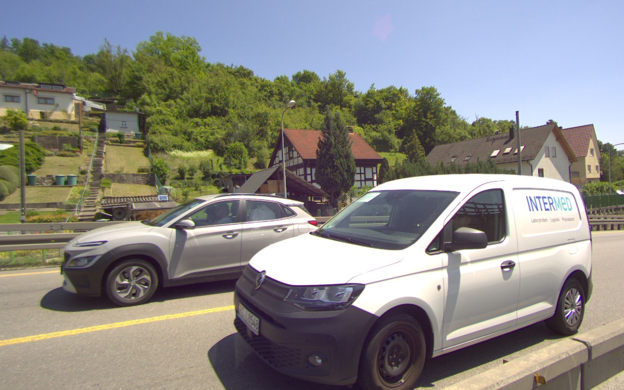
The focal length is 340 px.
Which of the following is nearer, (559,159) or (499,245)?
(499,245)

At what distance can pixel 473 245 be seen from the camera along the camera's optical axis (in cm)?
317

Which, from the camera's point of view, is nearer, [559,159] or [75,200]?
[75,200]

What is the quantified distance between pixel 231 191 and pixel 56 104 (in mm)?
38150

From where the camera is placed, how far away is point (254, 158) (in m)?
49.9

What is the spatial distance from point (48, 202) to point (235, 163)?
22965 mm

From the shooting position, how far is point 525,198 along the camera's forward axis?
12.1 feet

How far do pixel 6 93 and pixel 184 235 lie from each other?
61675mm

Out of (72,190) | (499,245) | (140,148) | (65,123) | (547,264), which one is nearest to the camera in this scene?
(499,245)

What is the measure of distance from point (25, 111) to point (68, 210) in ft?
126

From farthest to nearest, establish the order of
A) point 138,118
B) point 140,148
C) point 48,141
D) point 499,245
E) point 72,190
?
1. point 138,118
2. point 140,148
3. point 48,141
4. point 72,190
5. point 499,245

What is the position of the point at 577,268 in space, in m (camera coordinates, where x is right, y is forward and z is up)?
(3.16, 4.01, -0.84)

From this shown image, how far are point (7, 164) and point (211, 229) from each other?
31.5 meters

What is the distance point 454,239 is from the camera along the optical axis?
3.34 meters

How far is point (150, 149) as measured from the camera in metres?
43.6

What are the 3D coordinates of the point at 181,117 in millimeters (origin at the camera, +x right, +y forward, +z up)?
(-20914, 54141, 11882)

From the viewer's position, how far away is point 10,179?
25563mm

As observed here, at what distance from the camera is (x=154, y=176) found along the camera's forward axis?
34.2 m

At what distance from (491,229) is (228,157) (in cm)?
4453

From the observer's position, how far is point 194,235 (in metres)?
5.08

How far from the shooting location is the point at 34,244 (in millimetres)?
6939

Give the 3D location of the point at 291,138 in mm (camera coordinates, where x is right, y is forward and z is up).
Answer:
(-2268, 37209, 5991)

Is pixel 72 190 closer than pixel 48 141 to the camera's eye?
Yes
